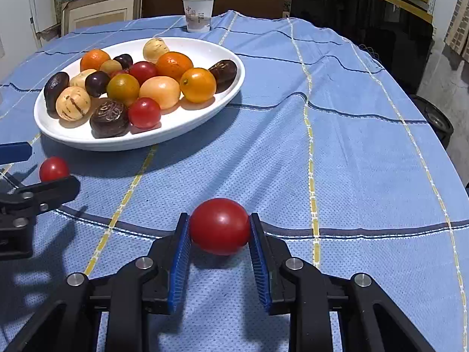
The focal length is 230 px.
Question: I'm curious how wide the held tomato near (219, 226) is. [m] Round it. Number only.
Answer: 0.03

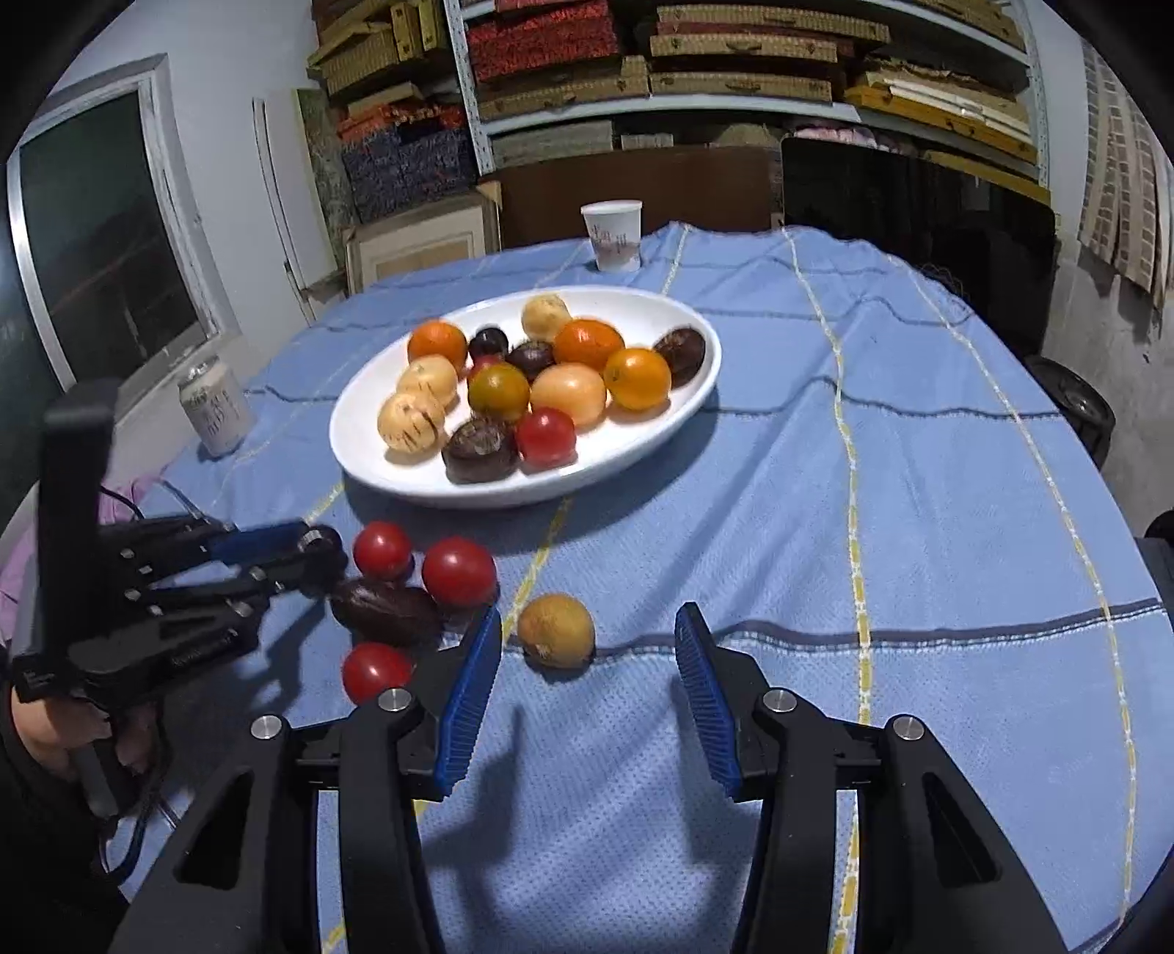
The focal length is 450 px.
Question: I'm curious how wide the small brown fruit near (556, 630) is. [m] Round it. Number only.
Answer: 0.03

